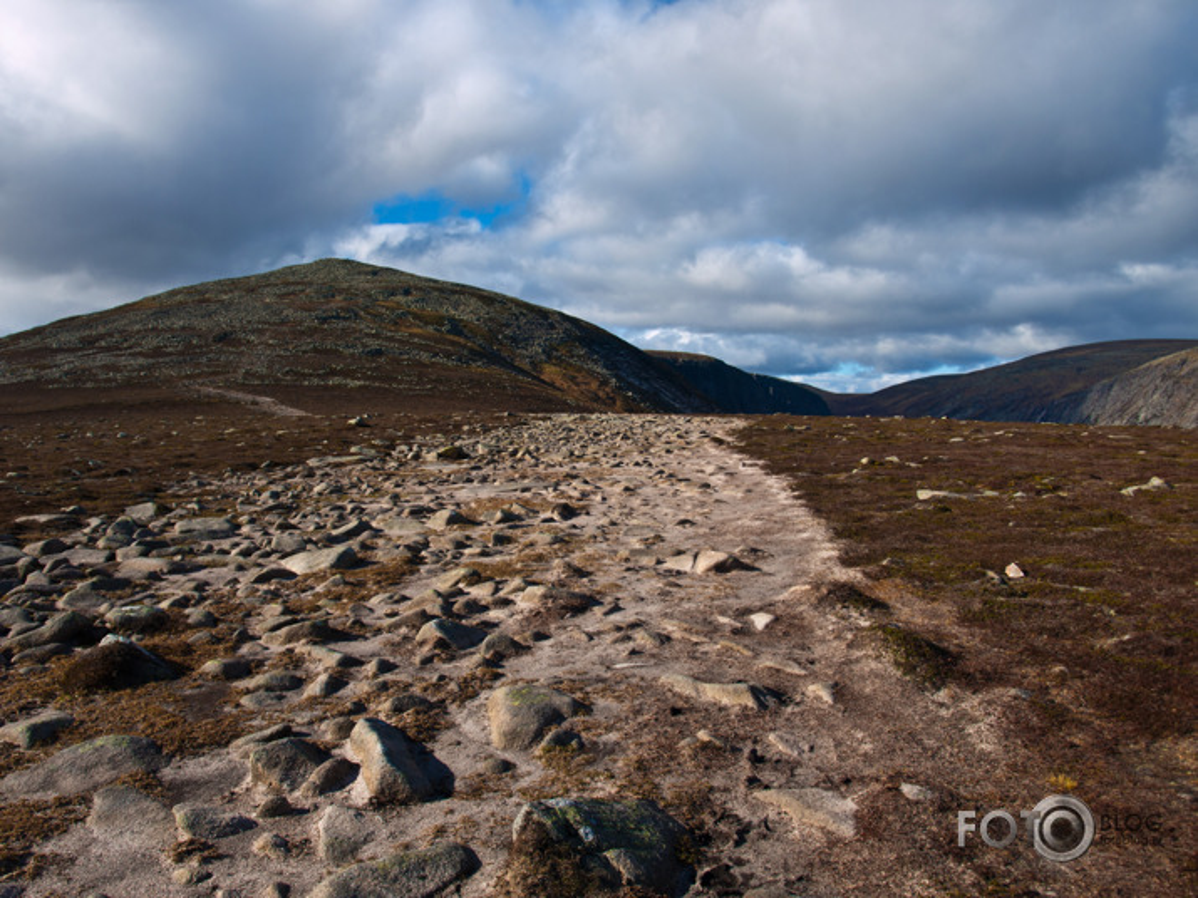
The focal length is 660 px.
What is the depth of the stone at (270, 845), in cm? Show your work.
Edges: (253, 842), (290, 851)
Physical size ≈ 27.0 cm
Size in pixels = sqrt((290 - 253)^2 + (851 - 842)^2) = 38 px
Distance = focal length * physical size / size in pixels = 660 * 27.0 / 38 = 468.9 cm
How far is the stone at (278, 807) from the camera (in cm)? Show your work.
Edges: (255, 815), (295, 808)
Physical size ≈ 31.4 cm
Size in pixels = sqrt((295 - 255)^2 + (815 - 808)^2) = 41 px
Distance = focal length * physical size / size in pixels = 660 * 31.4 / 41 = 505.5 cm
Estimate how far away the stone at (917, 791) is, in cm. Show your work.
Edges: (898, 787), (934, 796)
Physical size ≈ 27.7 cm
Size in pixels = sqrt((934 - 898)^2 + (796 - 787)^2) = 37 px
Distance = focal length * physical size / size in pixels = 660 * 27.7 / 37 = 494.1 cm
